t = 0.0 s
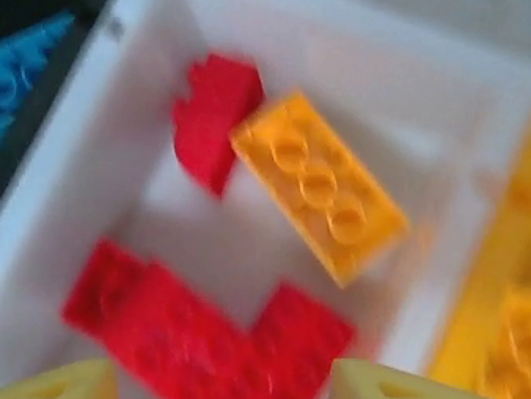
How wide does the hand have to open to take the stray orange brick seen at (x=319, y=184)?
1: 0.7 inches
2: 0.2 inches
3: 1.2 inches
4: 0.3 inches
3
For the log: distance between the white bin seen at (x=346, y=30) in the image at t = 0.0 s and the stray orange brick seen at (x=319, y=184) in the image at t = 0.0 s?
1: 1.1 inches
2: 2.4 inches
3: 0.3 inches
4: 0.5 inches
2
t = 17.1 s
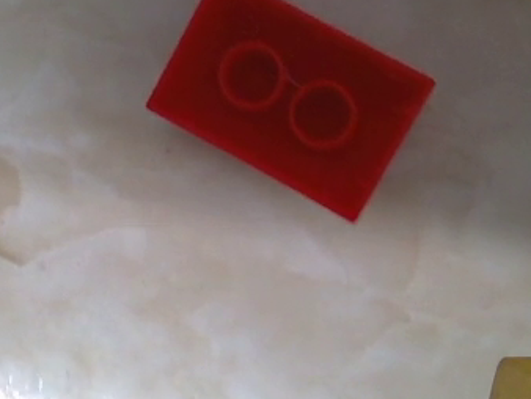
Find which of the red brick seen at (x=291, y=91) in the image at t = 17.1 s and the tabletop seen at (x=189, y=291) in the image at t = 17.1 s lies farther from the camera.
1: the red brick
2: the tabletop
2
